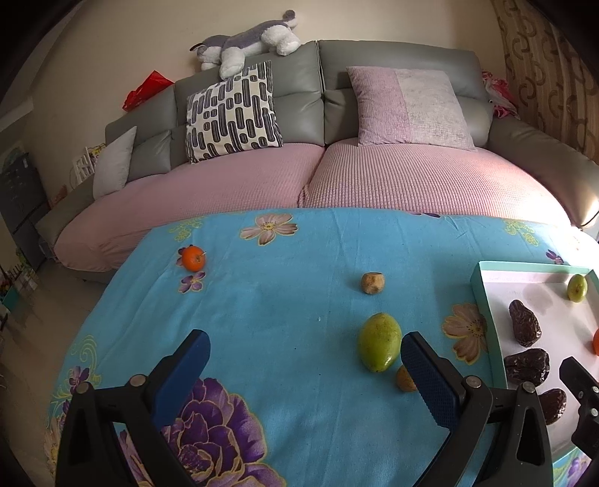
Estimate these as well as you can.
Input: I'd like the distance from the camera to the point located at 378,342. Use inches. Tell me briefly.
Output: Approximately 6.6 inches.
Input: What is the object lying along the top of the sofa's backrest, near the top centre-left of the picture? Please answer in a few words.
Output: A grey and white plush toy
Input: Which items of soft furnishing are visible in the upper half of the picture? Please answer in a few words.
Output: Sofa, cushions, pink seat covers, patterned curtain
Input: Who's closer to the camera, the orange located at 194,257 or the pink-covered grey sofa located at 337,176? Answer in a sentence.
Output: The nearer one is the orange.
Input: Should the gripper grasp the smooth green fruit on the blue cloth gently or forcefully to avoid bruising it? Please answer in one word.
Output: Gently
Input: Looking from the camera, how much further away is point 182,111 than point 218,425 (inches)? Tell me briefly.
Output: By about 29.6 inches.
